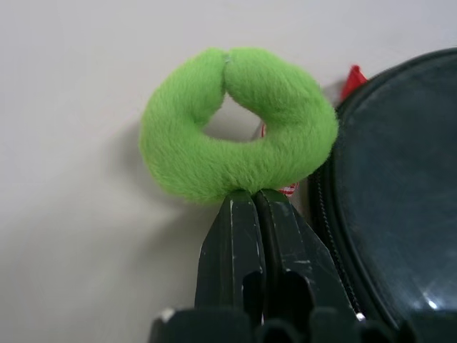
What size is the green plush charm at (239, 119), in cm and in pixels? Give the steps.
Real size ≈ 6.7 cm
Endpoints: (140, 139), (327, 102)
Size in the image = √((327 - 140)² + (139 - 102)²) = 191 px
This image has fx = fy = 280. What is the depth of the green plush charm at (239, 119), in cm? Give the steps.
Depth = focal length × real size / size in the image = 280 × 6.7 / 191 = 9.8 cm
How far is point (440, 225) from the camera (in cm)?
11.3
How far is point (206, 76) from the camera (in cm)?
10.1
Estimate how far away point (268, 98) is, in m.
0.098
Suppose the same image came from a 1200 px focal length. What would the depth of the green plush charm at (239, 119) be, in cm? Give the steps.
Depth = focal length × real size / size in the image = 1200 × 6.7 / 191 = 42.1 cm
